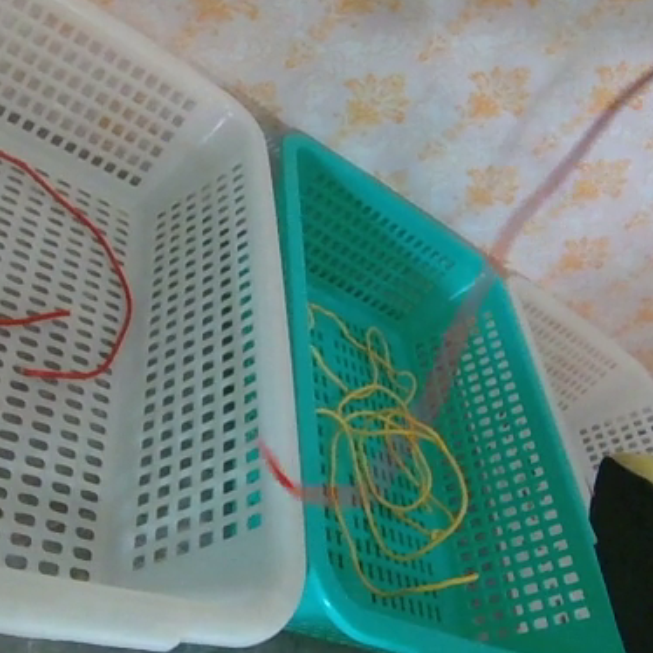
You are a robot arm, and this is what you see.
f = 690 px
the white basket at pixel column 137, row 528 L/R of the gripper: Left.
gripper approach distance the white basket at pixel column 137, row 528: 0.172m.
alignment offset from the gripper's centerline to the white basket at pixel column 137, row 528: 0.070m left, 0.205m down.
